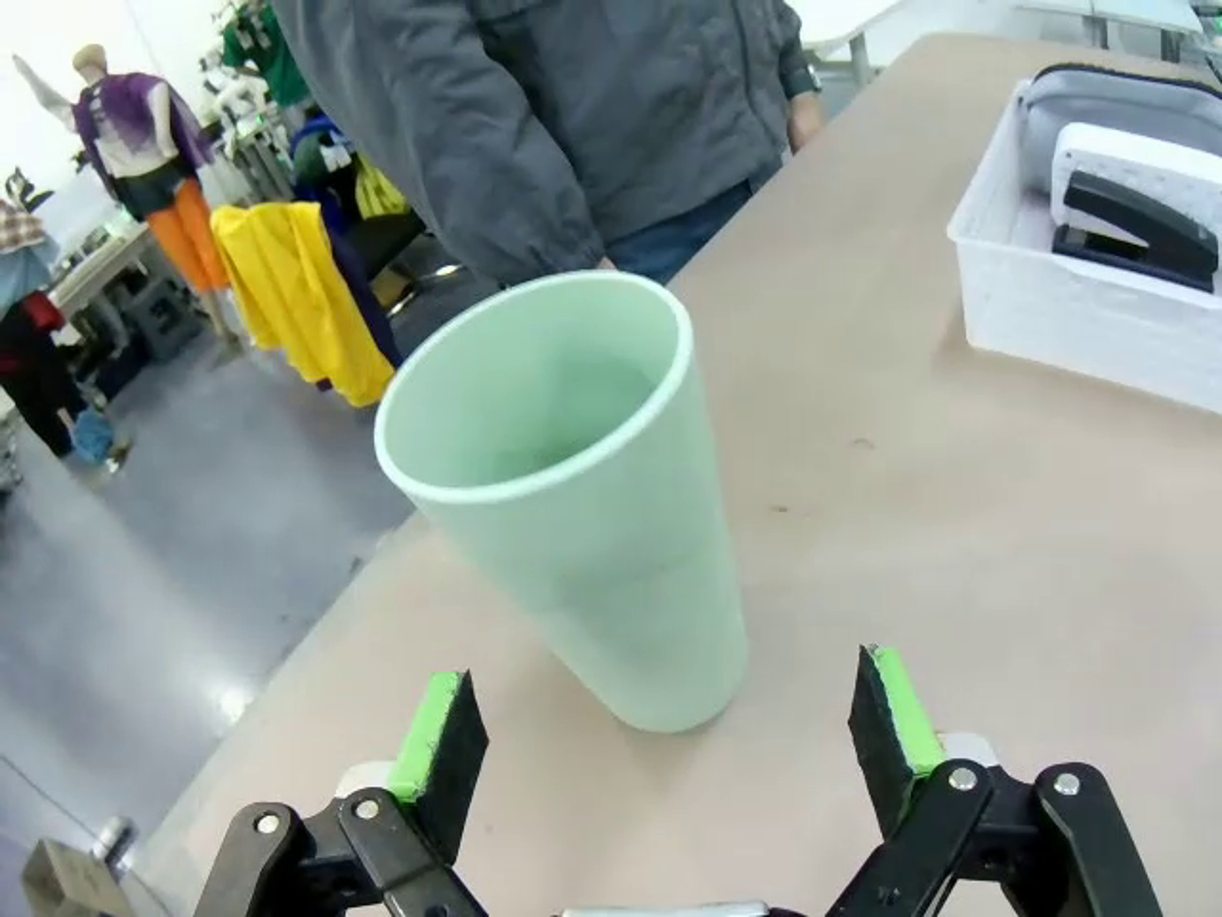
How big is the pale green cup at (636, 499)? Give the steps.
Real size ≈ 13.4 cm
Endpoints: (463, 315), (740, 608)
Size in pixels = √((740 − 463)² + (608 − 315)²) = 403 px
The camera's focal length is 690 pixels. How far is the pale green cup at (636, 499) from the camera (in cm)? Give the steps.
Depth = focal length × real size / size in pixels = 690 × 13.4 / 403 = 22.9 cm
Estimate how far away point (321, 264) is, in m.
1.591
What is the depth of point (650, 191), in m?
0.558
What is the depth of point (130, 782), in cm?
133.8
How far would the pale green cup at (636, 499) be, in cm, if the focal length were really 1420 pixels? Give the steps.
Depth = focal length × real size / size in pixels = 1420 × 13.4 / 403 = 47.2 cm
